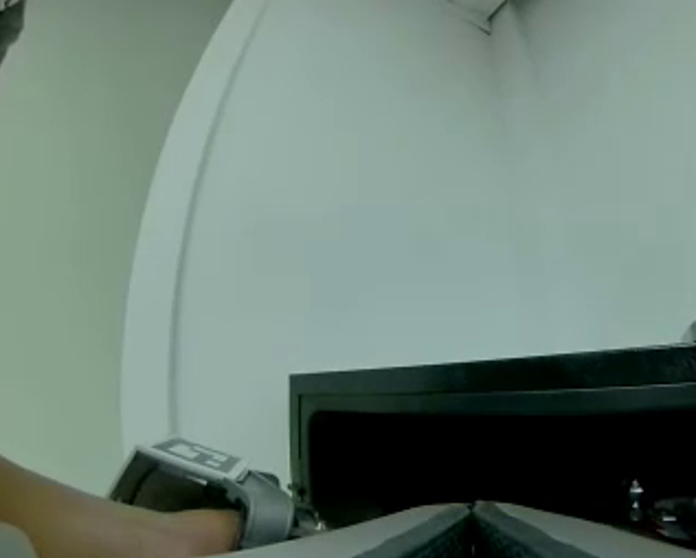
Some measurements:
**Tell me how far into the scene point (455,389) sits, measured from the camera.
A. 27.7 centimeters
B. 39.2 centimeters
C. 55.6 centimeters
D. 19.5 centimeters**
D

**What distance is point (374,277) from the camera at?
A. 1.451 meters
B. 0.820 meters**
B

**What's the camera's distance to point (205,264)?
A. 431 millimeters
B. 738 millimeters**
B

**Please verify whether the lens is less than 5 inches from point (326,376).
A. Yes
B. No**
B

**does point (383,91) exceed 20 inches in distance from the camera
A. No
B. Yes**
B

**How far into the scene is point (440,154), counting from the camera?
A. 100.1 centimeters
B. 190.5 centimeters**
A

